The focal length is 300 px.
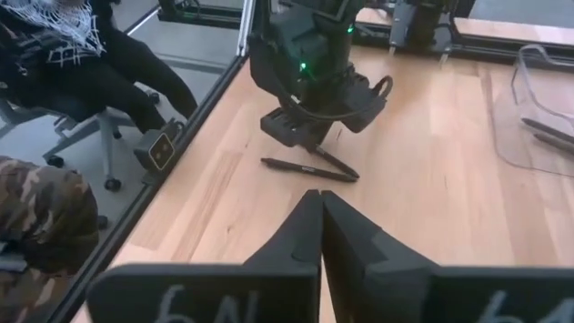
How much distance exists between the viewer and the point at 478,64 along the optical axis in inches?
23.78

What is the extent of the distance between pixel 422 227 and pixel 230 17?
63.7cm

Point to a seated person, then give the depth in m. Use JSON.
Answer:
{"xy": [87, 53], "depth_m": 1.011}

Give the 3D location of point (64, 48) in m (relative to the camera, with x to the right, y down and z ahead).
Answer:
(-0.734, -0.372, 0.962)

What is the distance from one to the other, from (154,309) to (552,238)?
481mm

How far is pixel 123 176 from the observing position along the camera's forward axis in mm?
1520

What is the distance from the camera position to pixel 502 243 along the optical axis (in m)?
0.359

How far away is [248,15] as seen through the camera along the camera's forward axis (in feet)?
2.091

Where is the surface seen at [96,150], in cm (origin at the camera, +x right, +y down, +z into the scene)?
(-106.2, -6.1, 163.7)

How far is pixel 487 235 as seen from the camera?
14.42 inches

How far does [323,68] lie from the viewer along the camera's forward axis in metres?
0.306

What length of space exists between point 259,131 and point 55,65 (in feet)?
3.013

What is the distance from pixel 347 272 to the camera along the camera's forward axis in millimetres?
70

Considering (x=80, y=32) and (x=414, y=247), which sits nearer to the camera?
(x=414, y=247)

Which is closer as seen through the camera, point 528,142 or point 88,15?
point 528,142

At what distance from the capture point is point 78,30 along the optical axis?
973mm

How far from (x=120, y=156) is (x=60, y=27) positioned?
799 mm

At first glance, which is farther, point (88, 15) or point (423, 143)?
point (88, 15)
